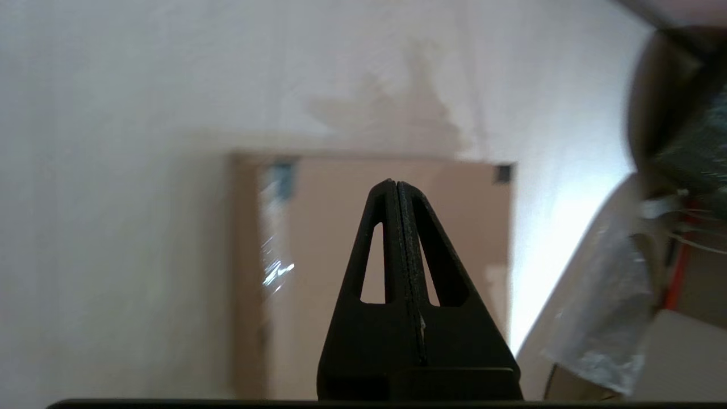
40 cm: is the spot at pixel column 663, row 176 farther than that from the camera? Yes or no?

Yes

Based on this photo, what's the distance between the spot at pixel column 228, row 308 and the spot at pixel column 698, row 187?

The spot at pixel column 228, row 308 and the spot at pixel column 698, row 187 are 101.0 cm apart.

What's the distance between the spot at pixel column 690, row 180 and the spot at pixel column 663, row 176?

The distance separating the spot at pixel column 690, row 180 and the spot at pixel column 663, row 176 is roughly 5.3 cm.

